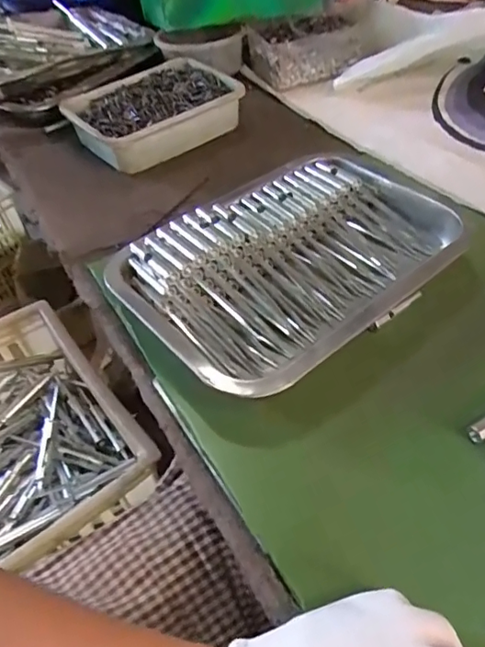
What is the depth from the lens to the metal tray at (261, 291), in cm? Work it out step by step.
Edges: (194, 374), (442, 202)
True size across the view ≈ 24.0 cm
Size in pixels = sqrt((442 - 194)^2 + (374 - 202)^2) = 302 px
Focal length ≈ 530 px
Distance = focal length * true size / size in pixels = 530 * 24.0 / 302 = 42.1 cm
